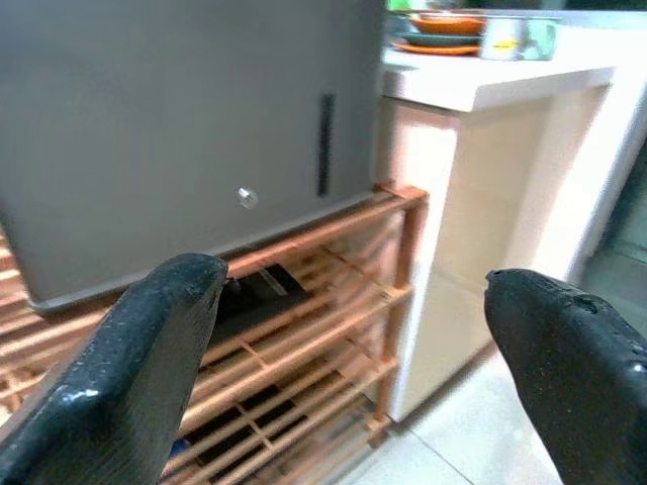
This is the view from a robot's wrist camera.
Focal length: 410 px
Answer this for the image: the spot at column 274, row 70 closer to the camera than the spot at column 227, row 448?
yes
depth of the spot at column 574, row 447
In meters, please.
0.072 metres
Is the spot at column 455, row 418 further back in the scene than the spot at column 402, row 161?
yes
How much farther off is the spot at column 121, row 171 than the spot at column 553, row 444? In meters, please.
0.253 metres
